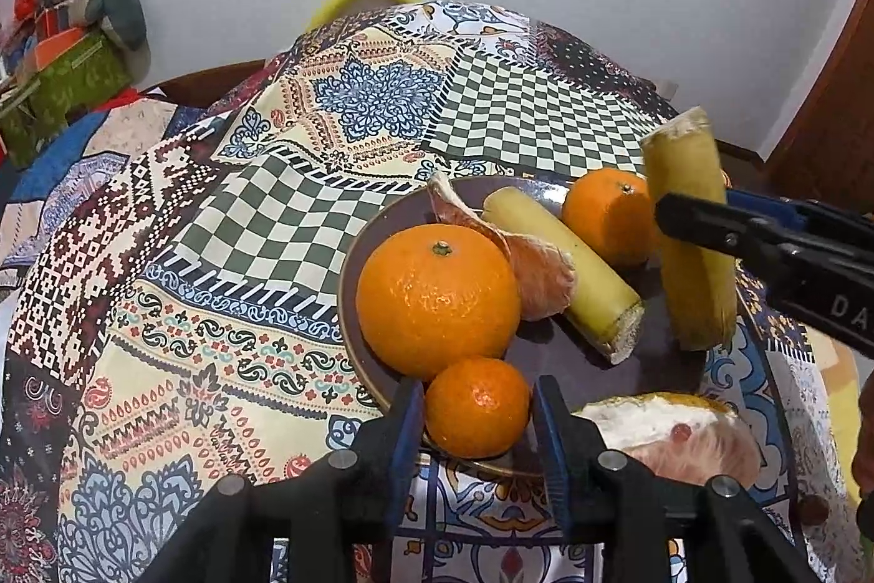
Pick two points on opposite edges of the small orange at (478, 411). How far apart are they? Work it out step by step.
Actual size ≈ 3.3 cm
Edge pixels: (478, 356), (478, 459)
Size in pixels = 459 - 356 = 103 px
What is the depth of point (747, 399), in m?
0.174
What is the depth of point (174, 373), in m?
0.125
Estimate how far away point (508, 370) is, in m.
0.119
